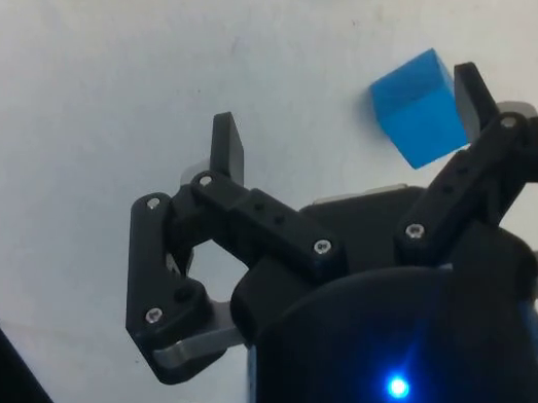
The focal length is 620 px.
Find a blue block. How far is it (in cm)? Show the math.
Location: (414, 97)
Opposite edges: (397, 69), (446, 153)
Span in the image = √((446 − 397)² + (153 − 69)²) = 97 px
Physical span ≈ 6.7 cm
Distance from the camera = focal length × physical span / span in the image = 620 × 6.7 / 97 = 42.8 cm
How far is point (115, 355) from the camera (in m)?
0.66
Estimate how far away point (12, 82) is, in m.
0.45
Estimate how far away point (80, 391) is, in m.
0.71
